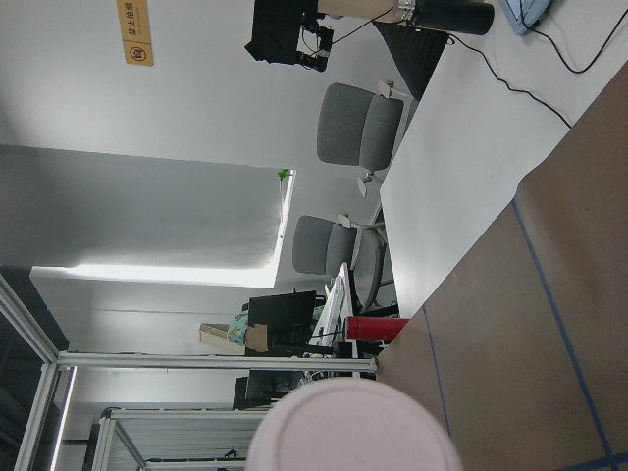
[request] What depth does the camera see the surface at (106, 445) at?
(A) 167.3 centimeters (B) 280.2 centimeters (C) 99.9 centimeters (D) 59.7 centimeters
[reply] (A)
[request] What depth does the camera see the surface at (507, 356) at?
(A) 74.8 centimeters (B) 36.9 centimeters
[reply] (A)
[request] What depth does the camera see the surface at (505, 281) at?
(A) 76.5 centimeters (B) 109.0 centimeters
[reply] (A)
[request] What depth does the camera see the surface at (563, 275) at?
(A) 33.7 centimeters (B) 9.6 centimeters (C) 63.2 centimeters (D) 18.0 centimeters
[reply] (C)
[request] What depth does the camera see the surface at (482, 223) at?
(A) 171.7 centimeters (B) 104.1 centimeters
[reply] (B)
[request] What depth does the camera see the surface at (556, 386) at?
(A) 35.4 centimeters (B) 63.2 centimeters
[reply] (B)
